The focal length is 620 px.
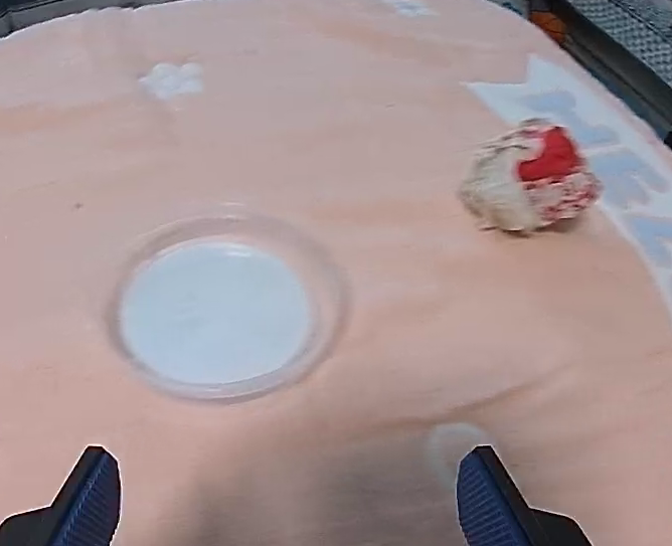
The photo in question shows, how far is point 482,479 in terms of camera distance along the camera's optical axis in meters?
0.103

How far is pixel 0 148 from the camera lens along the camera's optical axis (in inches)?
11.75

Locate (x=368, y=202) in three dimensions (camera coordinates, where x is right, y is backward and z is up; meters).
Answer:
(0.016, -0.291, 0.033)

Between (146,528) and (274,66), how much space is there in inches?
11.50

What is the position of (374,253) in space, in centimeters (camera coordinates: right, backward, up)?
(1.7, -26.7, 0.8)

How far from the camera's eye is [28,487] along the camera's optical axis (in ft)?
0.580

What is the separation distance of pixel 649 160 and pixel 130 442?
33.5cm

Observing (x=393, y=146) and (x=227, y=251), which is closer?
(x=227, y=251)

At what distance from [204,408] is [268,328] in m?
0.042

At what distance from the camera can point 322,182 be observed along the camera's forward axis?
297 millimetres

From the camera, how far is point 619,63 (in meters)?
1.058

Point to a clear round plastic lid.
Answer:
(231, 315)

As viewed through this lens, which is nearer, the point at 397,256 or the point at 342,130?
the point at 397,256

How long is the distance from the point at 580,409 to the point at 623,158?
196mm

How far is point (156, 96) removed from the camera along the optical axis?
343 millimetres

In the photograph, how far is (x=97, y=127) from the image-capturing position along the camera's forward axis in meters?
0.317

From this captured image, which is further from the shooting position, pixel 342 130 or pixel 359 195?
pixel 342 130

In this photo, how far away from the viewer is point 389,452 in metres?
0.202
